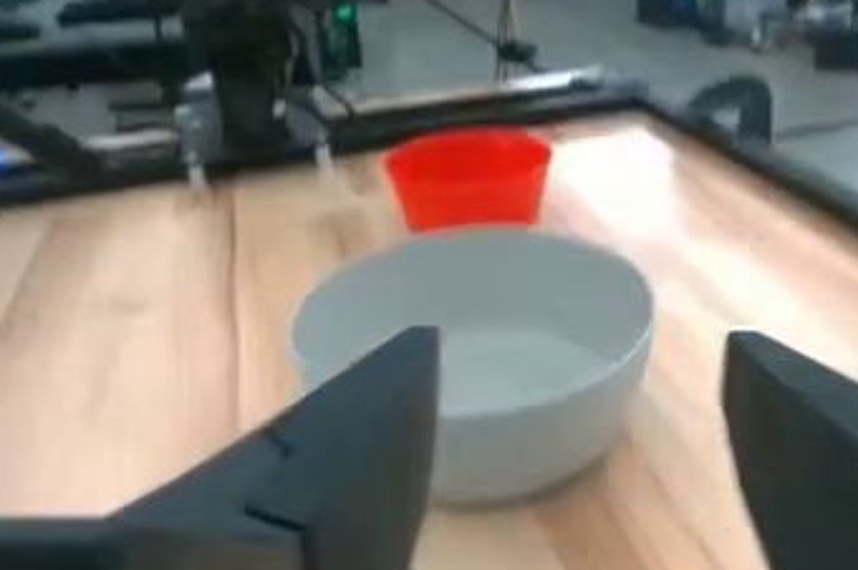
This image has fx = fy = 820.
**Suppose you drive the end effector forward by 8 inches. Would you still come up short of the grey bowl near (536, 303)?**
yes

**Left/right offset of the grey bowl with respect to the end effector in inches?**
left: 0.2

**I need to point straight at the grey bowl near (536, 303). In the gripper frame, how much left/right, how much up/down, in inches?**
left: 0.2 / down: 5.4

